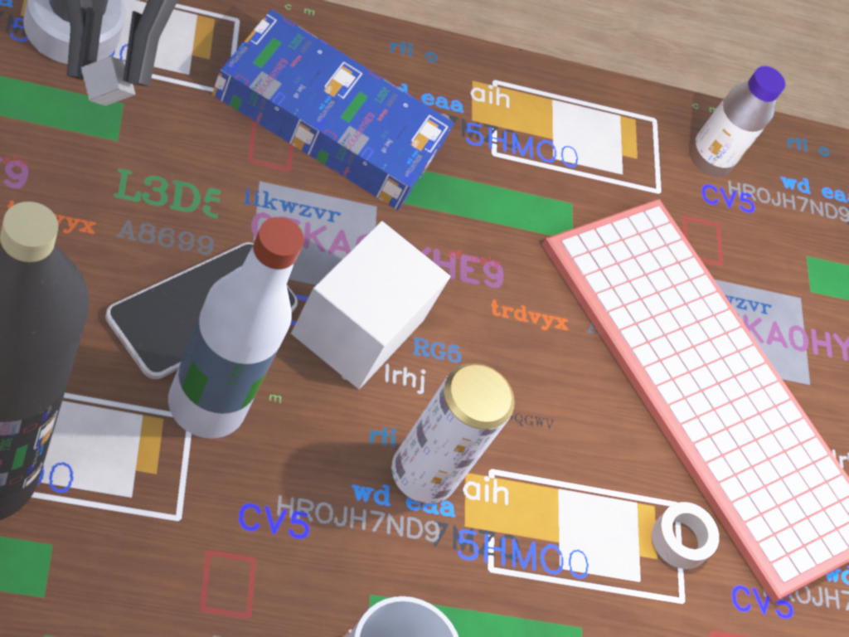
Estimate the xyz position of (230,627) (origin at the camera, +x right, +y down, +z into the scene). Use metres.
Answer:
(-0.136, 0.218, 1.193)

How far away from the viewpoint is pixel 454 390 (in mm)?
1192

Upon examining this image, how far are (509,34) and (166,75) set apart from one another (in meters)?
1.471

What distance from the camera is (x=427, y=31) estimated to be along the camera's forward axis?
154.8 cm

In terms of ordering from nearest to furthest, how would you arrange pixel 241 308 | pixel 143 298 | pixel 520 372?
pixel 241 308 → pixel 143 298 → pixel 520 372

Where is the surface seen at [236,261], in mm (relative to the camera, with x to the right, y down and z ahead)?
(-149, -45, 1343)

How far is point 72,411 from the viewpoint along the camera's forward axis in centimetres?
124.0

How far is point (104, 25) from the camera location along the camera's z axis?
4.555ft

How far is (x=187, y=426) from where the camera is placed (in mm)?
1256

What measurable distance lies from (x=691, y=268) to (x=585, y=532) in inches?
11.08

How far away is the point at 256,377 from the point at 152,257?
0.605 ft

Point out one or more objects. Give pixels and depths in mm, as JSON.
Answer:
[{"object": "bottle", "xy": [33, 344], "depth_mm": 984}]

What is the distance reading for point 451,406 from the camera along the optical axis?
1188 millimetres

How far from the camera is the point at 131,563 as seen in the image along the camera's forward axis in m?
1.194

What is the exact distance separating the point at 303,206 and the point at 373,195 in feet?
0.212

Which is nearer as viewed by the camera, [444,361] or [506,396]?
[506,396]

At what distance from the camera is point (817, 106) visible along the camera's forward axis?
2976 mm

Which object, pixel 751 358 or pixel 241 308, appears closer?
pixel 241 308
